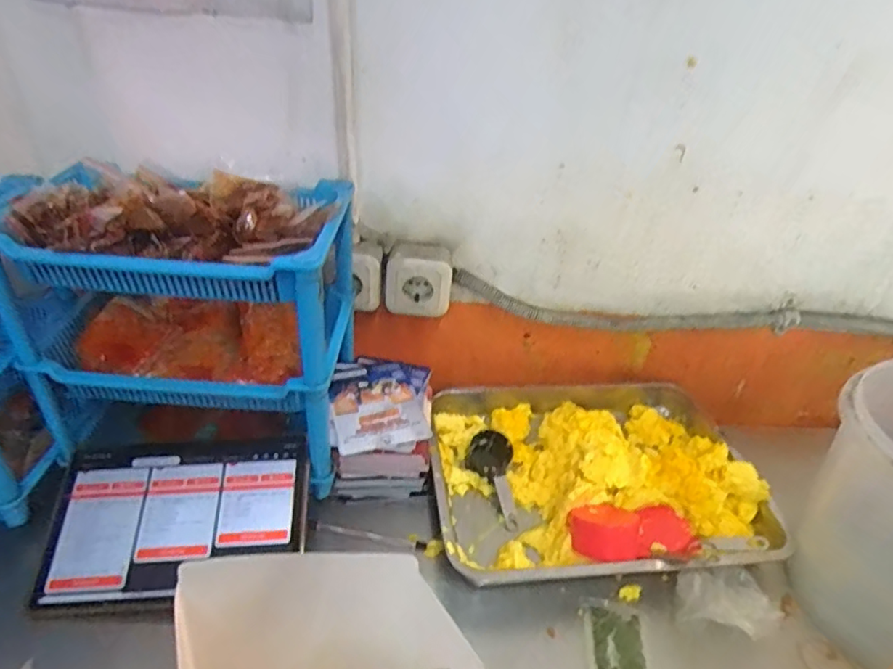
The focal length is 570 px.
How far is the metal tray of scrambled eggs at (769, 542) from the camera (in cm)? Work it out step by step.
Endpoints: (438, 523), (773, 498)
Real size ≈ 42.3 cm
Apparent size = √((773 - 438)² + (523 - 498)²) = 336 px
Distance from the camera = focal length · real size / apparent size = 570 · 42.3 / 336 = 71.8 cm
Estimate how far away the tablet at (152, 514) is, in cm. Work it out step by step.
Endpoints: (49, 531), (305, 519)
Real size ≈ 26.9 cm
Apparent size = √((305 - 49)² + (531 - 519)²) = 256 px
Distance from the camera = focal length · real size / apparent size = 570 · 26.9 / 256 = 59.9 cm
